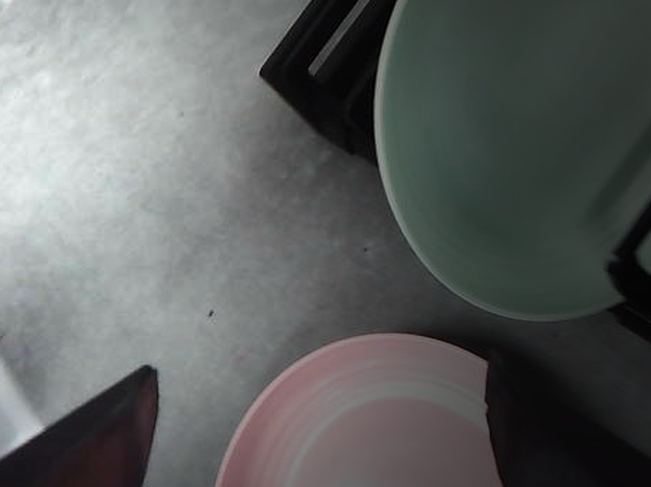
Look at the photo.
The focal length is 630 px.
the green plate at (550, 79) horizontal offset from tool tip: 10.6 cm to the right
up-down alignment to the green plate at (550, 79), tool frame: 3.1 cm up
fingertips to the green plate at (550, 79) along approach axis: 19.7 cm
